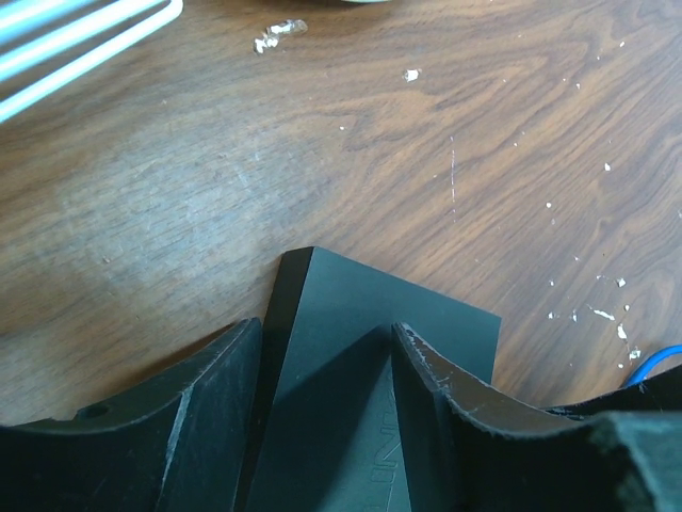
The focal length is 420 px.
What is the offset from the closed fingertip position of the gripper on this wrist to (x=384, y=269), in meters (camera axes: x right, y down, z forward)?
(0.024, -0.020, 0.037)

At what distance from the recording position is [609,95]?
305 mm

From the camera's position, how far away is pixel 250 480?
12.1cm

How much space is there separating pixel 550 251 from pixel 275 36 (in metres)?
0.20

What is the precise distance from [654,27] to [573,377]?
1.036 feet

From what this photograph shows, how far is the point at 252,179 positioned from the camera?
15.6cm

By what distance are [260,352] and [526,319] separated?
0.16 meters

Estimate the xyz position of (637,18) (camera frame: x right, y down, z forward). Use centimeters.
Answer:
(23.9, -19.8, 33.9)

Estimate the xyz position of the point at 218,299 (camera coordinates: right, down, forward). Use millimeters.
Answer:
(-46, 14, 147)

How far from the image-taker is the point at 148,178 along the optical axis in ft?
0.45

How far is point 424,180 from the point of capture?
20.2cm

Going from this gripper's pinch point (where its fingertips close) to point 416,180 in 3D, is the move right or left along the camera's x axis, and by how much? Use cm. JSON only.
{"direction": "right", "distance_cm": 4.1}

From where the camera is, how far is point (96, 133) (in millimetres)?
130

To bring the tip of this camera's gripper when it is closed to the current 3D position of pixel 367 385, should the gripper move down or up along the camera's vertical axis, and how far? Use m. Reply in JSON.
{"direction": "down", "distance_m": 0.019}

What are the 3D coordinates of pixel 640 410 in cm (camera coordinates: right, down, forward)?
(11.6, 5.9, 16.2)

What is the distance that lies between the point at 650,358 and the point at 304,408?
298mm

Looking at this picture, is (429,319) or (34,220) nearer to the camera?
(34,220)

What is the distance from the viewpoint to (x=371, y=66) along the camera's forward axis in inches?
7.46

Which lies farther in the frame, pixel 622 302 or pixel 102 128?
pixel 622 302

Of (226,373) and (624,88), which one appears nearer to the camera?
(226,373)

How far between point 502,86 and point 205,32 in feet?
0.55

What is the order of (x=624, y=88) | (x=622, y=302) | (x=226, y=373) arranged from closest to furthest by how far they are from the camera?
(x=226, y=373)
(x=622, y=302)
(x=624, y=88)

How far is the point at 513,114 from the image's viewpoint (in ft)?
0.80

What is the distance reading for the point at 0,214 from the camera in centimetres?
11.6

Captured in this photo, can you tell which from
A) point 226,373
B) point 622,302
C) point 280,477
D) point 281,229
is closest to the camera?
point 226,373

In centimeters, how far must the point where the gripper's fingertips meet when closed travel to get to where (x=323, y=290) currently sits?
1.7

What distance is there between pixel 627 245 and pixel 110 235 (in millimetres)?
329
